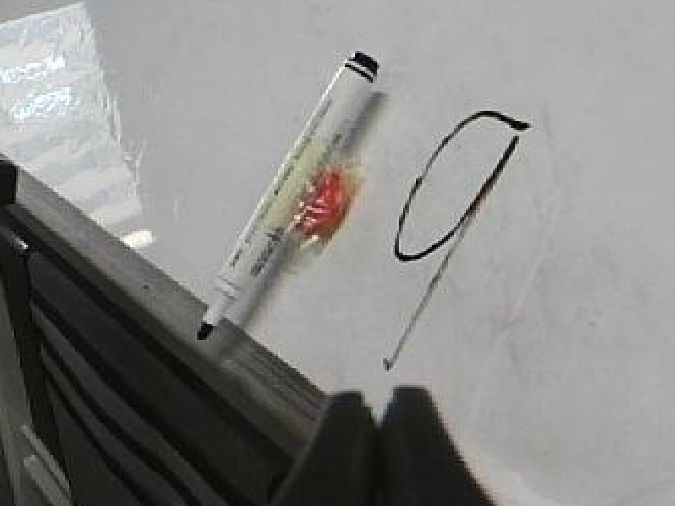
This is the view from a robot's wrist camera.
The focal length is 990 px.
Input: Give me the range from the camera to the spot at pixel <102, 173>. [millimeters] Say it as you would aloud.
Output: Five hundred eighty-two millimetres.
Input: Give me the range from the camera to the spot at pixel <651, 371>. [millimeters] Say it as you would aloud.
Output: Two hundred ninety-six millimetres.
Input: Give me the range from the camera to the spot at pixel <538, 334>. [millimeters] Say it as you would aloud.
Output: Three hundred twenty-eight millimetres.
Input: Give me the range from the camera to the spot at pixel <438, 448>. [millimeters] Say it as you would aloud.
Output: Ninety-seven millimetres.
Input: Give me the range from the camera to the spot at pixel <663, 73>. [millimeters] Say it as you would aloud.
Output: Three hundred thirty-six millimetres.
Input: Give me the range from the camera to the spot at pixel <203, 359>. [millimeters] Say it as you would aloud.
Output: Four hundred thirty-six millimetres.
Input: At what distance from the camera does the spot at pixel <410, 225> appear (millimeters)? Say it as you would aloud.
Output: Three hundred eighty-nine millimetres.
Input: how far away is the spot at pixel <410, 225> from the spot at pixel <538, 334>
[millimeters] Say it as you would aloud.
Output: Eighty-one millimetres.
